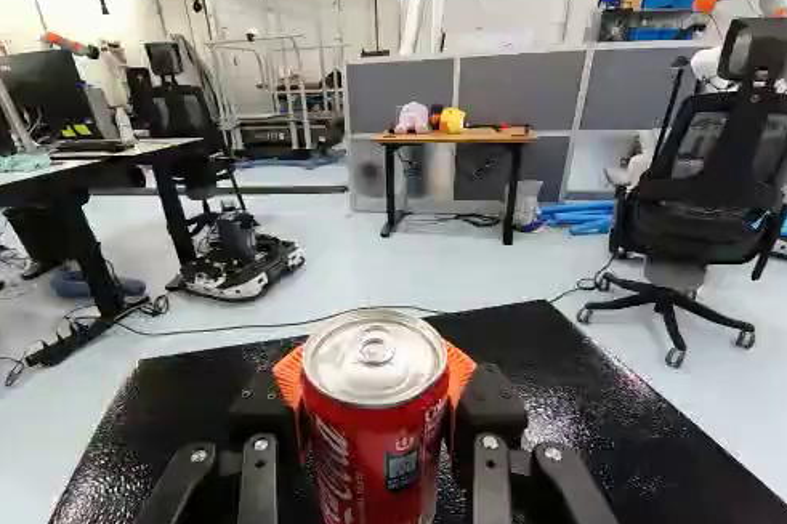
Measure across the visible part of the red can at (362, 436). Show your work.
Actual size ≈ 4.9 cm
Edge pixels: (311, 436), (439, 436)
Size in the image = 439 - 311 = 128 px
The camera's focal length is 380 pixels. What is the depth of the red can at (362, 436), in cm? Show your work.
Distance from the camera = focal length · actual size / size in the image = 380 · 4.9 / 128 = 14.5 cm
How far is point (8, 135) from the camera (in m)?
1.591
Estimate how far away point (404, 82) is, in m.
2.775
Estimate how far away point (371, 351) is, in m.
0.148
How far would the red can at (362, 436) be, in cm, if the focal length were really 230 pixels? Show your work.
Distance from the camera = focal length · actual size / size in the image = 230 · 4.9 / 128 = 8.8 cm
